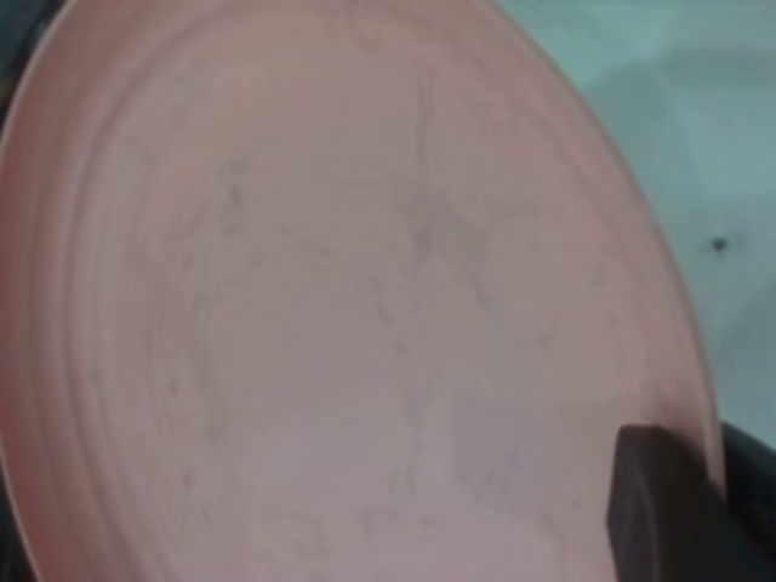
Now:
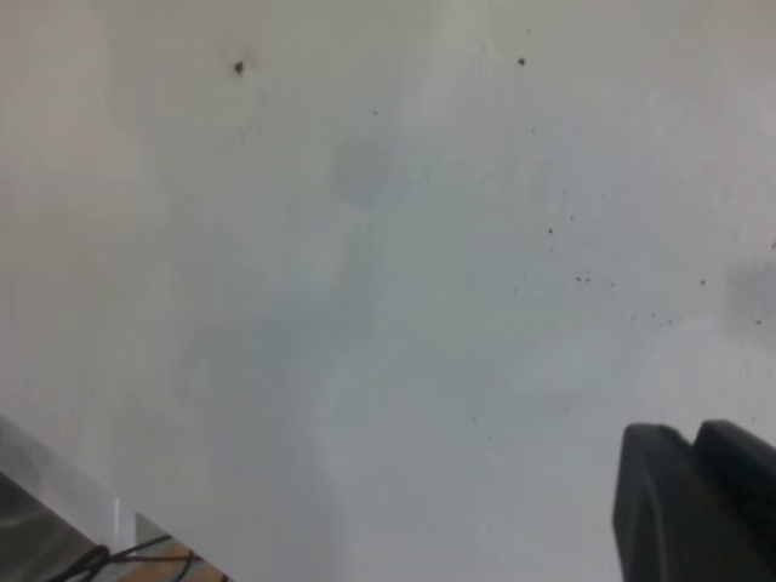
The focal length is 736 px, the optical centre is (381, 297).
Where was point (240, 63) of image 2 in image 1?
[722, 242]
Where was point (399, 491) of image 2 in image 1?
out of view
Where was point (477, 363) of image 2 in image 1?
out of view
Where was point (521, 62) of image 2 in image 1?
out of view
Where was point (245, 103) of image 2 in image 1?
[715, 282]
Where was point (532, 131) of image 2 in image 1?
out of view
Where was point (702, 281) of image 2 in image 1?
out of view
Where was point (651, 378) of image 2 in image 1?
out of view
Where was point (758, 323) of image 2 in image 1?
out of view
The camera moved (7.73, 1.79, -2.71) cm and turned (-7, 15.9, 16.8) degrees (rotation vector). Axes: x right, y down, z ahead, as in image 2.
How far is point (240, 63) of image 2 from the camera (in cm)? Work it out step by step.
In image 1: (722, 242)
Lens distortion: small
With the camera's turn undone = (722, 242) rotated by (7, -15.9, -16.8) degrees = (464, 96)
Disparity in x = 464 - 240 = 224 px
Pixels from centre = 464 - 381 = 83 px
Depth = (focal length * move right - pixels from centre * move ahead) / disparity = (736 * 7.73 - 83 * (-2.71)) / 224 = (5689.28 - (-224.93)) / 224 = 5914.21 / 224 = 26.4 cm
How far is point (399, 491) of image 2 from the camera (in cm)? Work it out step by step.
In image 1: out of view, so can't triangulate
Depth by eye ≈ 27.8 cm
